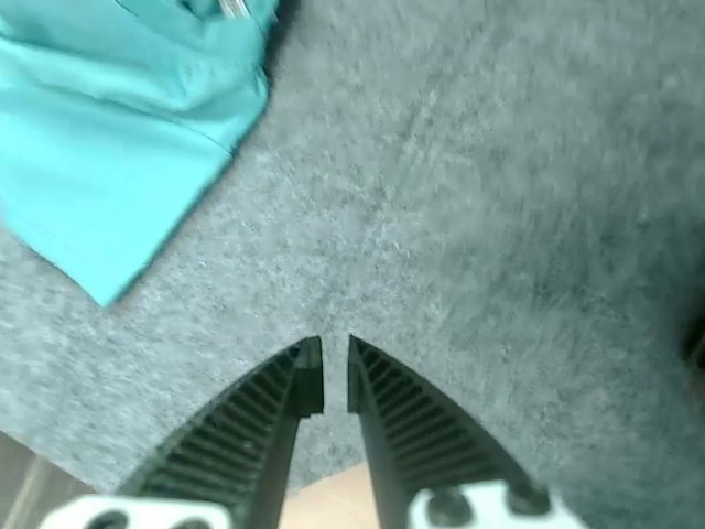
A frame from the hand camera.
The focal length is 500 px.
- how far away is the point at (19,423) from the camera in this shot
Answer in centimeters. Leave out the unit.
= 27.0
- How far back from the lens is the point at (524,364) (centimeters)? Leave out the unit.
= 22.9
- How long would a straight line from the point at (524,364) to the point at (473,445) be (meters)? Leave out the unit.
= 0.151
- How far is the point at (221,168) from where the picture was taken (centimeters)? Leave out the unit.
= 24.3
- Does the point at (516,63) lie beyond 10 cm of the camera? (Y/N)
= Y.
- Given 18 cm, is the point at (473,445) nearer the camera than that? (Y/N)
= Y.
